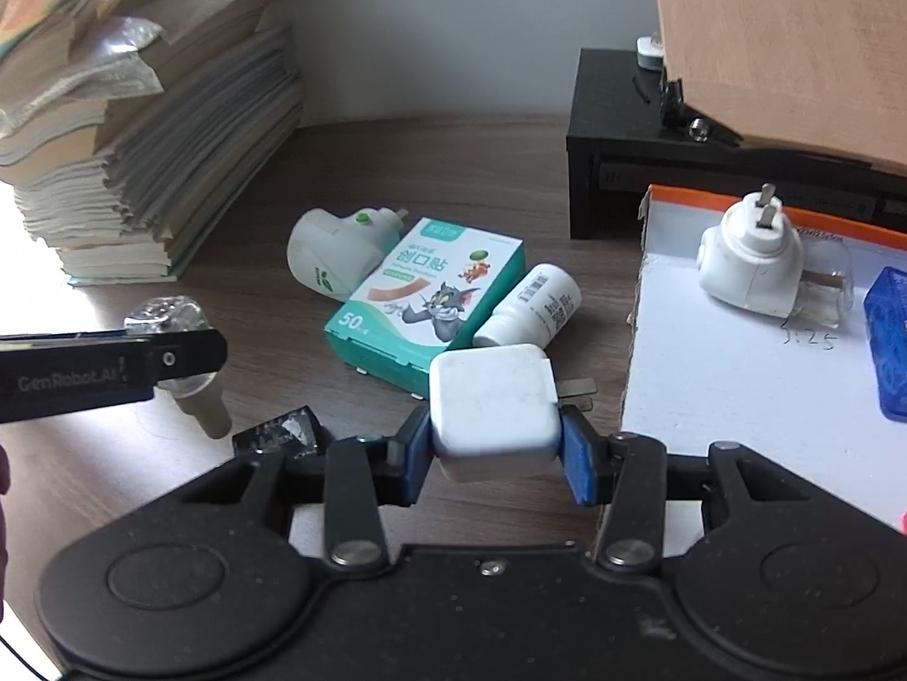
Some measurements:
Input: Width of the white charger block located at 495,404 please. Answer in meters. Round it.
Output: It measures about 0.04 m.
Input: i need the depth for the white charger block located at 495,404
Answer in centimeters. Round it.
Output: Roughly 13 cm from the viewpoint.
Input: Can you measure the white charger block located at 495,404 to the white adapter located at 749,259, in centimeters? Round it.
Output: It's about 15 cm.
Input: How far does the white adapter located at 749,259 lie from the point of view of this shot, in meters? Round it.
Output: Depth: 0.20 m.
